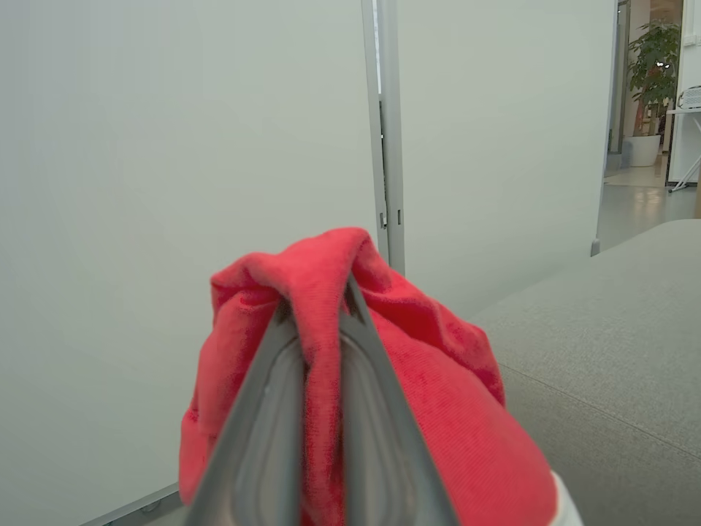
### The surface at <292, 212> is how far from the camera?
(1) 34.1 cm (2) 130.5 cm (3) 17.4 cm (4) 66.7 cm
4

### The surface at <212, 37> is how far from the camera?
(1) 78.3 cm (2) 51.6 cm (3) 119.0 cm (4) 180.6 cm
2

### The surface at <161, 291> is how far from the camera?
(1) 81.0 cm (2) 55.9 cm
2

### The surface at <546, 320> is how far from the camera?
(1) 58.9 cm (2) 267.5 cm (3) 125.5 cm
1

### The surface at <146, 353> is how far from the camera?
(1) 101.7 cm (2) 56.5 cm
2

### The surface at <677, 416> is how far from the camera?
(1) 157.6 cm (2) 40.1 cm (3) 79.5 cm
2

